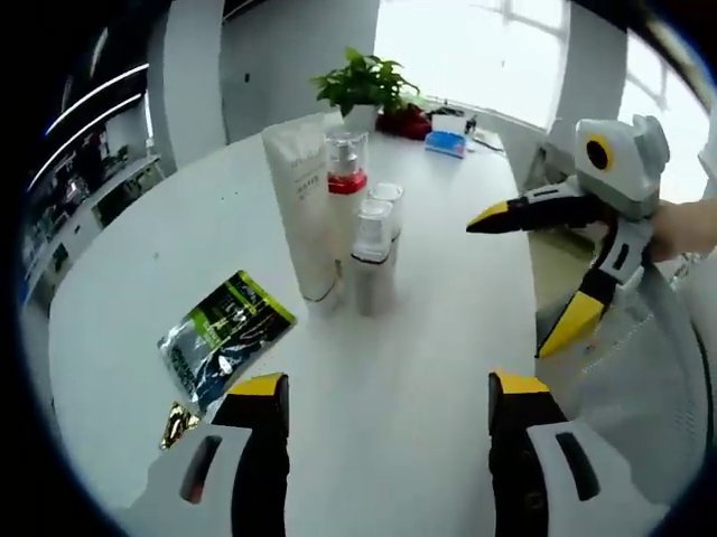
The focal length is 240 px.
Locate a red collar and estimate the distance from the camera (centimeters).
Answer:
(345, 185), 18.3 centimeters

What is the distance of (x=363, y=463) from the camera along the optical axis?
14.4 centimetres

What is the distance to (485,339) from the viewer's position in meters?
0.232

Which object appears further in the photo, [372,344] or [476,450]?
[372,344]

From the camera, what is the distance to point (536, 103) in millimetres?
1319

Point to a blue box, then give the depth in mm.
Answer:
(452,142), 651 mm

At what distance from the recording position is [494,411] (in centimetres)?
8.3

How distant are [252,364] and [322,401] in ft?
0.258

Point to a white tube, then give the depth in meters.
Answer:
[298, 201], 0.142 meters

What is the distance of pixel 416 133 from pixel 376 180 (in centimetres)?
46.2

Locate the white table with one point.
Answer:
(134,256)

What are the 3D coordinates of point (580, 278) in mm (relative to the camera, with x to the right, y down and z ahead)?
(1591, 17, 1406)

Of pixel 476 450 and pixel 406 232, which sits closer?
pixel 476 450

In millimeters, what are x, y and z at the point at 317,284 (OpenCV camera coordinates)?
(-57, 8, 204)

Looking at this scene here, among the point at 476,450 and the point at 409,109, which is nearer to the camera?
the point at 476,450

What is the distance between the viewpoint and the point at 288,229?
0.155 metres

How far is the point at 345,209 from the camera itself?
197 mm

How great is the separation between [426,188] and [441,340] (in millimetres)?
350

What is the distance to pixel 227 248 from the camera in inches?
11.99

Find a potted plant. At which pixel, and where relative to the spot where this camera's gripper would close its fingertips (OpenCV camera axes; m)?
(363, 84), offset (-0.063, -0.731, 0.513)

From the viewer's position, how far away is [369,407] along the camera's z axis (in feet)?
0.591

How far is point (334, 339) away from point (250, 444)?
170 millimetres
